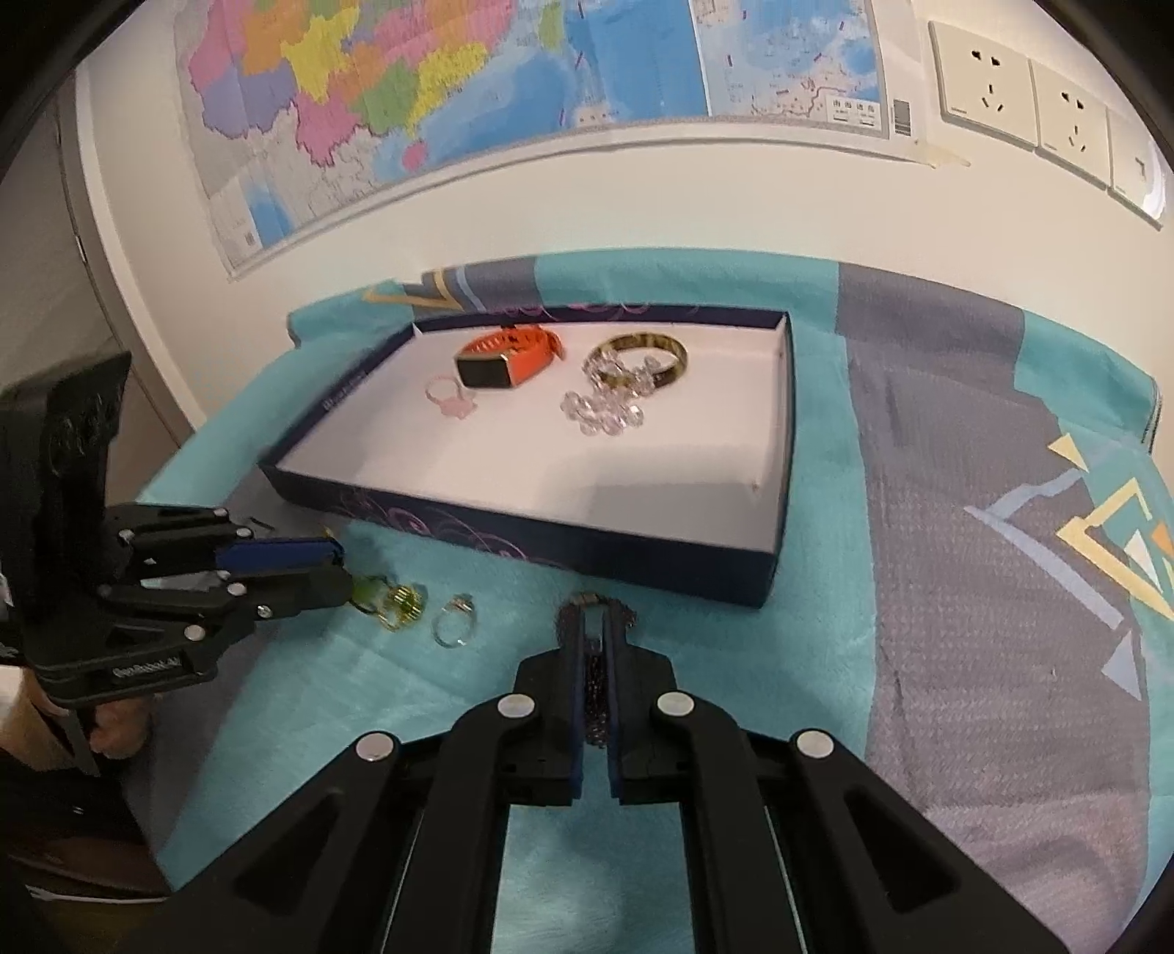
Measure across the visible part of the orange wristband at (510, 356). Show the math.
Physical size ≈ 7.2 cm
Edge pixels: (458, 374), (560, 340)
Size in pixels = √((560 − 458)² + (374 − 340)²) = 108 px
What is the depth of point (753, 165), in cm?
24.4
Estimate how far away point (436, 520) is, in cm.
18.4
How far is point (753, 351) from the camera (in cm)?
26.1
